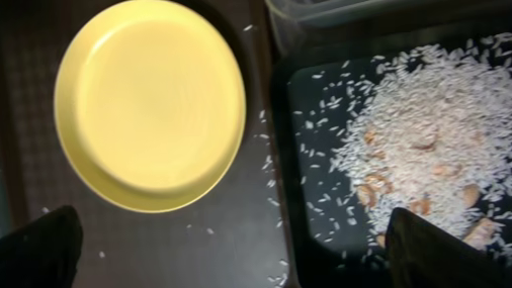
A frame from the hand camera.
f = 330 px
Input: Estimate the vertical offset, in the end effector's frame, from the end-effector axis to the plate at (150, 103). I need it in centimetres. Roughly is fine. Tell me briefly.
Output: You'd move 4 cm down.
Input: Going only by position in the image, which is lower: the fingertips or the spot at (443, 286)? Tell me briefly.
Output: The spot at (443, 286) is lower in the image.
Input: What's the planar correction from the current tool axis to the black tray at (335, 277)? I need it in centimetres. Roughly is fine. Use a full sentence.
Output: Move the gripper 8 cm to the right and 16 cm down.
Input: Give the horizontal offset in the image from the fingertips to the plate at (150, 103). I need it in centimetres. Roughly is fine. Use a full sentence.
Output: The arm's lateral step to align the jaws with the plate at (150, 103) is 7 cm to the left.
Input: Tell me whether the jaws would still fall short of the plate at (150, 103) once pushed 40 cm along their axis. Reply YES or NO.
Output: NO.
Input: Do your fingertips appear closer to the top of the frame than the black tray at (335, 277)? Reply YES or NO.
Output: YES.
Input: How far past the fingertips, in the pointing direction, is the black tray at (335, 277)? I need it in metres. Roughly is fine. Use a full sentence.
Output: Moving straight along its axis, the tool tip reaches the level of the black tray at (335, 277) after 0.11 m.
